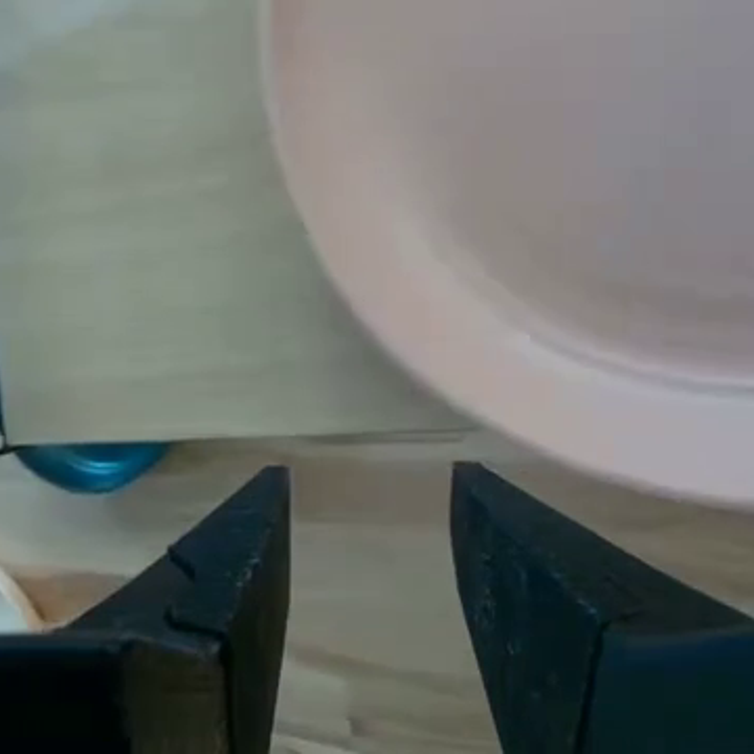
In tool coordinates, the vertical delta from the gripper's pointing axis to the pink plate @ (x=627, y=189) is 42 millimetres up.
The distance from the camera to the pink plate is 156 millimetres.
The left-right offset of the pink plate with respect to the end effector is 63 millimetres right.
